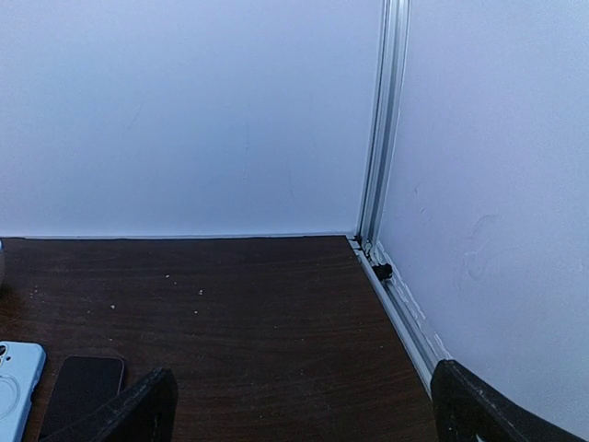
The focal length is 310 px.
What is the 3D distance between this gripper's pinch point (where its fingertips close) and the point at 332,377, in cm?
20.4

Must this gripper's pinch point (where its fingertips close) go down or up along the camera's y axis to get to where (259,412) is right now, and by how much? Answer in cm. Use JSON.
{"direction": "down", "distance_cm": 11.0}

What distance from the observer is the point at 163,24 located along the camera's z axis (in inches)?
14.26

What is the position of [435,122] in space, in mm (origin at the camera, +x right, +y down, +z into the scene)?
(171, -121, 353)

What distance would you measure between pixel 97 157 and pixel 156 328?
30.1cm

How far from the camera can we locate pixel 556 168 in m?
0.182

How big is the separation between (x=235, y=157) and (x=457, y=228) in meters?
0.329

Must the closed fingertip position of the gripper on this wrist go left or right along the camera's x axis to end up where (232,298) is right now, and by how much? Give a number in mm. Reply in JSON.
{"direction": "left", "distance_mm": 81}

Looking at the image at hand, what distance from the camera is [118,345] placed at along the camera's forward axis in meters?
0.270

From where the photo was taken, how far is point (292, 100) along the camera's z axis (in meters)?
0.443

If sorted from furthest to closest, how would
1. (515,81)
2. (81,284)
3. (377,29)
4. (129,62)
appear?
(377,29) > (129,62) > (81,284) > (515,81)

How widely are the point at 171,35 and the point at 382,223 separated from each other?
1.476ft

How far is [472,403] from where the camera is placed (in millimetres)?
66

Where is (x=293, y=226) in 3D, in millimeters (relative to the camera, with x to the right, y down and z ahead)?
(-10, 13, 530)

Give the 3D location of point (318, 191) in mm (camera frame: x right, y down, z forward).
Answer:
(33, -45, 511)

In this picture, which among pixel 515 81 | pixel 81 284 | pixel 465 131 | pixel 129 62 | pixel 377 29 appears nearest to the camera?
pixel 515 81

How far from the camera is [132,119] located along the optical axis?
41.2cm

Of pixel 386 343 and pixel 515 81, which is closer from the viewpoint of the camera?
pixel 515 81

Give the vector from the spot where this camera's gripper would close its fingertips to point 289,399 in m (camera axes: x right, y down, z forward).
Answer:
(-0.010, 0.105, 0.153)

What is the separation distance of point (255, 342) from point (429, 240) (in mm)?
246

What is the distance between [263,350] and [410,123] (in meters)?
0.353

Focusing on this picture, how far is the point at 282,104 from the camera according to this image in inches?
17.43

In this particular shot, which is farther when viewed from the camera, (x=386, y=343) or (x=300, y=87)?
(x=300, y=87)

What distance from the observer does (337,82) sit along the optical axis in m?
0.440

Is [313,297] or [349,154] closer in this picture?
[313,297]

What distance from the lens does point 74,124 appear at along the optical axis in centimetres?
39.4

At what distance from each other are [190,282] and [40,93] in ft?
1.325
